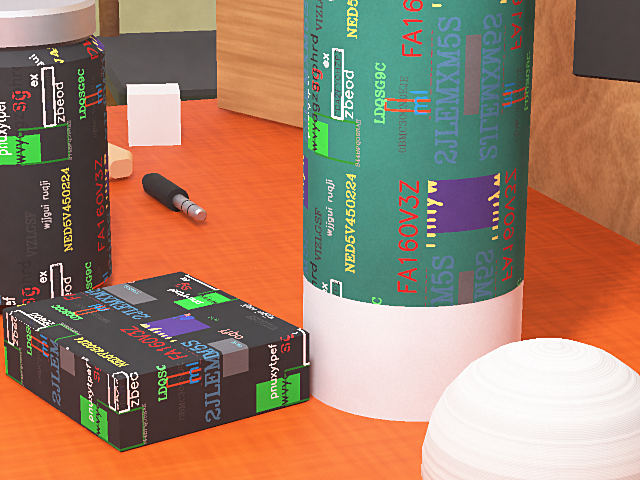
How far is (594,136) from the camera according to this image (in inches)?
30.33

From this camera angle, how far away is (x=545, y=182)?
0.821 meters

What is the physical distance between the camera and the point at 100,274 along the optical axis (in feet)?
2.180

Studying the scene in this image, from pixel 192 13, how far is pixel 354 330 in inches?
147.53

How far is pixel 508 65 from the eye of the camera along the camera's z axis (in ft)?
1.727

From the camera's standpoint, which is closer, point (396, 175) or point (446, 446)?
point (446, 446)

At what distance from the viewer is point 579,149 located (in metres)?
0.785

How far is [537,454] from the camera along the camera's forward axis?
40.5 centimetres

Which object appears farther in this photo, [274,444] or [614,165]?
[614,165]

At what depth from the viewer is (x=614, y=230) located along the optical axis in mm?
761

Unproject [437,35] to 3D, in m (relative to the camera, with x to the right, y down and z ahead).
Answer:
(0.036, -0.063, 0.512)

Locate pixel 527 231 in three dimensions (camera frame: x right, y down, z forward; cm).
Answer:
(9.5, -0.4, 76.2)

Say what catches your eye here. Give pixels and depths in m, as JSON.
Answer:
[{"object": "plug", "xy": [171, 196], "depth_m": 0.787}]

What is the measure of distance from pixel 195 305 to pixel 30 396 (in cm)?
6.5

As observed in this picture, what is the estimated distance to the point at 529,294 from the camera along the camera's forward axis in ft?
2.216

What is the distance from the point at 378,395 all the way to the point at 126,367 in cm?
8.5

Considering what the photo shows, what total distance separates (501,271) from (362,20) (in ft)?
0.315

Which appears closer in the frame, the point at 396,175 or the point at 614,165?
the point at 396,175
